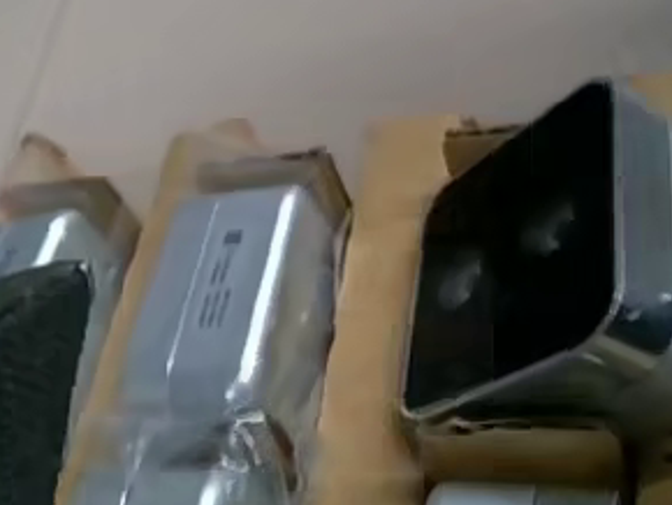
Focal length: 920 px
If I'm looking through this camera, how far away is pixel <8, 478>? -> 7.6 cm
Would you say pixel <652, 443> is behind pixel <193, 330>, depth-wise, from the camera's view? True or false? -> false
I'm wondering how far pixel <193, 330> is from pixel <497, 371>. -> 4.6 cm
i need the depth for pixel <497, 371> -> 11.0 cm
